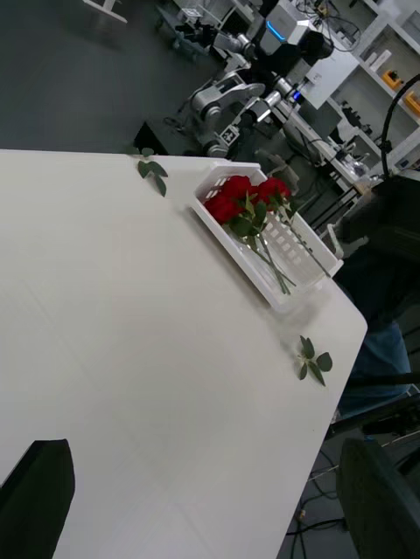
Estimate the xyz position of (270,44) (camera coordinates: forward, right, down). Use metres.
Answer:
(1.972, 0.364, -1.373)

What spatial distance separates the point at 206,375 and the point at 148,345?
0.106 meters

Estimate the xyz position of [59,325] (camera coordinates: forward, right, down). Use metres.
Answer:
(0.443, -0.193, 0.059)

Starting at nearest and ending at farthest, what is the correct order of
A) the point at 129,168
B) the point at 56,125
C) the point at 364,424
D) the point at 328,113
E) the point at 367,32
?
the point at 129,168 → the point at 364,424 → the point at 56,125 → the point at 328,113 → the point at 367,32

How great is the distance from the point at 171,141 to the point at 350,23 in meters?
4.283

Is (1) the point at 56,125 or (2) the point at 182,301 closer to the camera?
(2) the point at 182,301

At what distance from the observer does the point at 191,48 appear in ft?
16.484

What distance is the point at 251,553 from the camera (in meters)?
0.418

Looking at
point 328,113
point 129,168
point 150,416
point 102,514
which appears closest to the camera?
point 102,514

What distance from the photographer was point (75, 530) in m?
0.327

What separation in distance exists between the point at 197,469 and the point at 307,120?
305.4cm

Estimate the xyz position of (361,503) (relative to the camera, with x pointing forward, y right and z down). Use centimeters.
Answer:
(10.1, 4.6, 6.7)

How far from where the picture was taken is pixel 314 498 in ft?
5.032

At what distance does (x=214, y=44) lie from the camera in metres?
1.975

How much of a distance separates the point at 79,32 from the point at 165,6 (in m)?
3.266

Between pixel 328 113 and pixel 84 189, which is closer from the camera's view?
pixel 84 189

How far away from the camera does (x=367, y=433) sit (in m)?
1.231

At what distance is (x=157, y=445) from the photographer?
1.399ft

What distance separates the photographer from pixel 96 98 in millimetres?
2646

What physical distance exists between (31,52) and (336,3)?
457.7cm

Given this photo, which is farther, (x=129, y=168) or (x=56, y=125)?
(x=56, y=125)

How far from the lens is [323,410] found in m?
0.674

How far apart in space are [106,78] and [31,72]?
2.585 ft
